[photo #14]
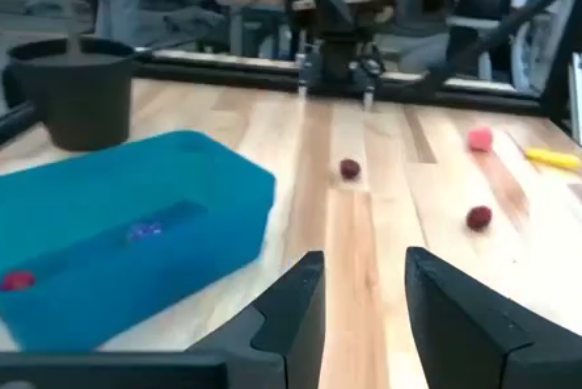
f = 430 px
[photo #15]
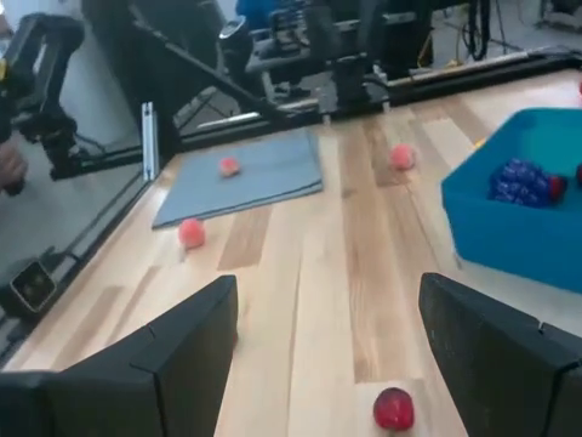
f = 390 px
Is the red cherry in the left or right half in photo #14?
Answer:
left
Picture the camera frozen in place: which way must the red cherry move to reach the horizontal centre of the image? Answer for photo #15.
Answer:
left
